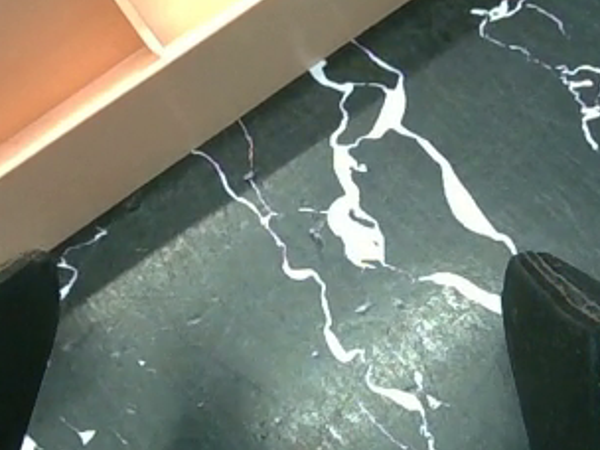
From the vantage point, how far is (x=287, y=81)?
0.705ft

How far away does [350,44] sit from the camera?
0.22 meters

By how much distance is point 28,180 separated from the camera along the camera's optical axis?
0.18 meters

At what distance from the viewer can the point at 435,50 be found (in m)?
0.21

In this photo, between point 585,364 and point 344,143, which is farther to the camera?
point 344,143

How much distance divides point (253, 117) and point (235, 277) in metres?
0.04

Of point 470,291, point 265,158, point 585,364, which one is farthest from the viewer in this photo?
point 265,158

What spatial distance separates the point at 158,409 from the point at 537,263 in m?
0.11

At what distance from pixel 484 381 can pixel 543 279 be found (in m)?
0.07

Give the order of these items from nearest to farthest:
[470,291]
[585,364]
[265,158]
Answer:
[585,364], [470,291], [265,158]

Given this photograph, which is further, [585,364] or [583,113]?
[583,113]

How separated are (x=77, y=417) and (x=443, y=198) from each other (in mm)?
108

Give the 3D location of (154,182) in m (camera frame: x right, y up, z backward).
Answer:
(-0.040, 0.012, -0.216)

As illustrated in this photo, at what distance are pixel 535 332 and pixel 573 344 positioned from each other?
0.057 feet

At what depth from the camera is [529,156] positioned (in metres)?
0.20

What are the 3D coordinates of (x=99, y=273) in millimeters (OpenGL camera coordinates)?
(-54, -13, -211)

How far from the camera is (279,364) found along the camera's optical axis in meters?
0.20

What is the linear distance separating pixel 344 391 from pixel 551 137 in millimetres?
84

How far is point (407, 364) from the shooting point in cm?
19.0

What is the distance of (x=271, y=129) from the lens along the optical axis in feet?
0.70

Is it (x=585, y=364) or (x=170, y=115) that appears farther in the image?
(x=170, y=115)

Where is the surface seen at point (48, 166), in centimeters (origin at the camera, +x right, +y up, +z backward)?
(-5.9, 1.4, -18.4)

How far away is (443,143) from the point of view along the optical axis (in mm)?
204
